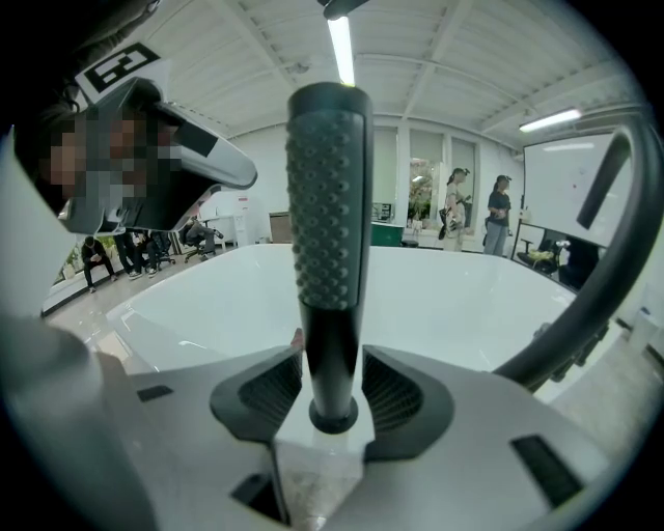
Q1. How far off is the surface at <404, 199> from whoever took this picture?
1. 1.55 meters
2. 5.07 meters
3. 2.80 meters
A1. 3

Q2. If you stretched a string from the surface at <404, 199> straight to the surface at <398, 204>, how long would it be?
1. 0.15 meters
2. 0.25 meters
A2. 1

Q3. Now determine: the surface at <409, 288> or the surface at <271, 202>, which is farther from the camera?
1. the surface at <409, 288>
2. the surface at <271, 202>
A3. 2

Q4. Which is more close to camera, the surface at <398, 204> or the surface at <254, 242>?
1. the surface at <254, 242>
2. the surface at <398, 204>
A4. 2

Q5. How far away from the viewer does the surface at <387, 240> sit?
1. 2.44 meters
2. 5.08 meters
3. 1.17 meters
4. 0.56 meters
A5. 1

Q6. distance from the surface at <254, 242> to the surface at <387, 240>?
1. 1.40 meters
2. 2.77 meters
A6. 2

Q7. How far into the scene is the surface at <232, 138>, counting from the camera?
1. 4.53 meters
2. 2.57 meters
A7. 2

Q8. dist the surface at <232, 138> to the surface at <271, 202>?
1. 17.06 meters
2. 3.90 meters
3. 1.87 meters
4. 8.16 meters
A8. 3

